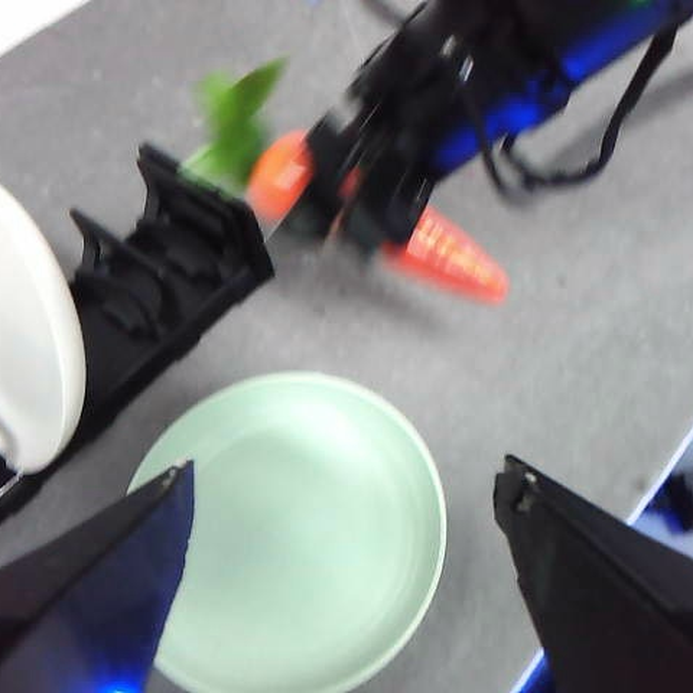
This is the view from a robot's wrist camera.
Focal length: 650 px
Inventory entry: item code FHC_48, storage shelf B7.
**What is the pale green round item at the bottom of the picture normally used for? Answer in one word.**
Serving

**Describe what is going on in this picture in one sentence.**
A black robot arm holds an orange-red carrot-like object with a green top above a grey surface, near a pale green plate, a black rack and a white dish.

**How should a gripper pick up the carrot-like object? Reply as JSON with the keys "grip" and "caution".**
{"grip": "close the jaws across the middle of the body", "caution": "use gentle force and avoid pulling on the green top"}

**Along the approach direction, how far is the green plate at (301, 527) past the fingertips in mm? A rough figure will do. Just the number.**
232

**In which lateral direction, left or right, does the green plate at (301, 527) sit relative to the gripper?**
left

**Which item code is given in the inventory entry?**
The item code is FHC_48.

